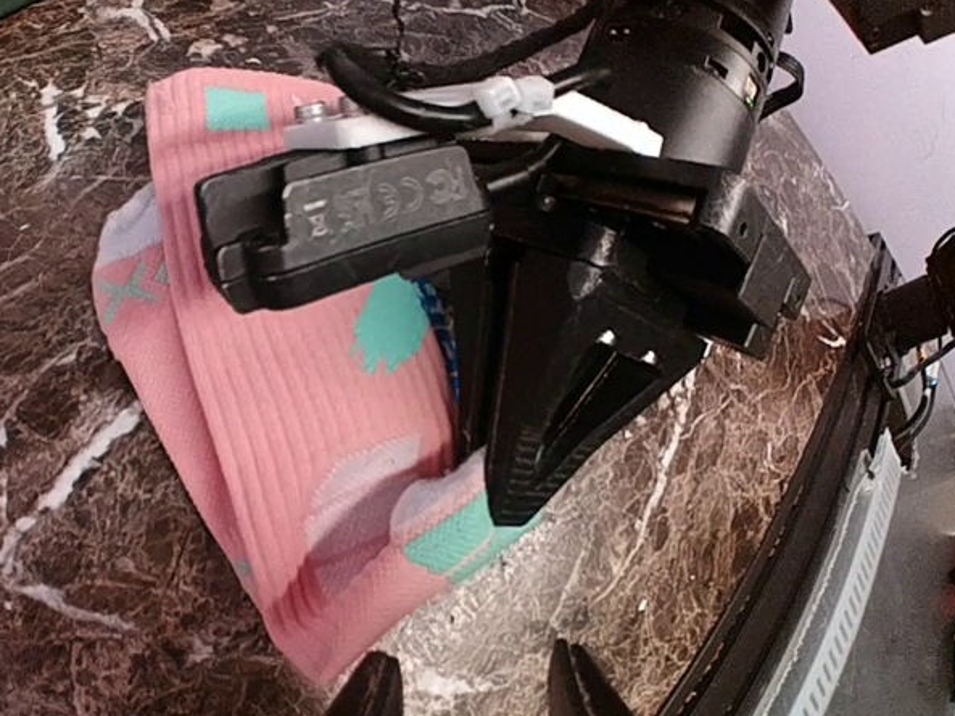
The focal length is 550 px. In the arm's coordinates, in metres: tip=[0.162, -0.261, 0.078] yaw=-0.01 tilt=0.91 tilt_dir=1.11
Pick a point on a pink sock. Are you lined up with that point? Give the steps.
Pink sock: at (303, 420)
Going straight down, the gripper lands at: (355, 635)
Gap right in the picture ~ -0.024 m
Gap up in the picture ~ 0.057 m
Picture right, in the arm's axes = (cos(yaw), sin(yaw)) = (cos(-0.01), sin(-0.01)) = (1.000, -0.010)
Picture up, in the arm's axes = (-sin(yaw), cos(yaw)) = (0.010, 1.000)
Move = gap right * picture right + gap up * picture up = -0.024 * (1.000, -0.010) + 0.057 * (0.010, 1.000) = (-0.023, 0.057) m
Target = tip + move = (0.162, -0.261) + (-0.023, 0.057) = (0.139, -0.204) m
Length of the move = sqrt((-0.023)**2 + 0.057**2) = 0.061 m
Lined up (within 0.02 m)? 0.061 >= 0.02, so no
